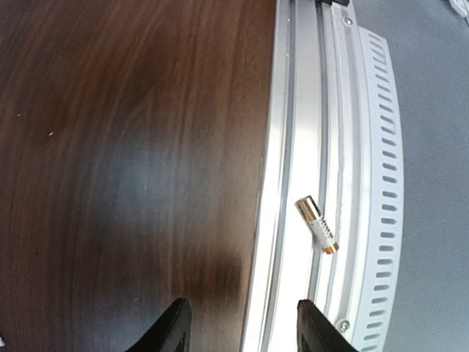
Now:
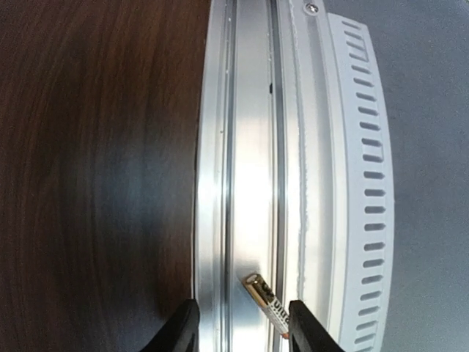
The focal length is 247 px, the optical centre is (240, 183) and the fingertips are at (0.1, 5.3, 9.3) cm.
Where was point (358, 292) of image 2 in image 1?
[379, 229]
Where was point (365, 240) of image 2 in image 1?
[383, 188]
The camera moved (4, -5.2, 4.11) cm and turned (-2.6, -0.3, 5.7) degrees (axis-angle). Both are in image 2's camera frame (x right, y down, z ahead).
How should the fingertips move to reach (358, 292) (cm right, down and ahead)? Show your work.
In image 1: (379, 229)
Lens distortion: too large to triangulate
Depth by eye ≈ 13.5 cm
Right of the camera ≈ 7.5 cm
Down from the camera ≈ 7.0 cm
From the fingertips = (right, down, depth) - fingertips = (7.5, 7.0, 13.5) - (0.1, 5.3, 9.3) = (7.4, 1.7, 4.2) cm
Would the fingertips close on that exact spot? no
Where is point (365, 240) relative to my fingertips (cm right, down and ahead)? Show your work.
In image 1: (383, 188)
Lens distortion: too large to triangulate
Depth by eye ≈ 14.0 cm
Right of the camera ≈ 7.9 cm
Down from the camera ≈ 3.6 cm
From the fingertips = (right, down, depth) - fingertips = (7.9, 3.6, 14.0) - (0.1, 5.3, 9.3) = (7.8, -1.7, 4.7) cm
Would the fingertips close on that exact spot? no
